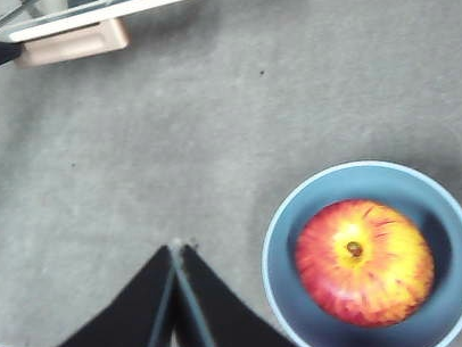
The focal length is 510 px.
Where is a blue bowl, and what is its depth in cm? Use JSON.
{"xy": [282, 230], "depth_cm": 34.1}
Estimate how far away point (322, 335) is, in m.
0.311
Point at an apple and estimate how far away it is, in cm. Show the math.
Position in the image: (363, 264)
Endpoints: (320, 307), (407, 220)
Span in the image = √((407 − 320)² + (307 − 220)²) = 123 px
Physical span ≈ 6.9 cm
Depth = focal length × physical span ÷ span in the image = 510 × 6.9 ÷ 123 = 28.6 cm
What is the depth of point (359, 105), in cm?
38.8
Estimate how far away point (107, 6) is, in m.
0.405
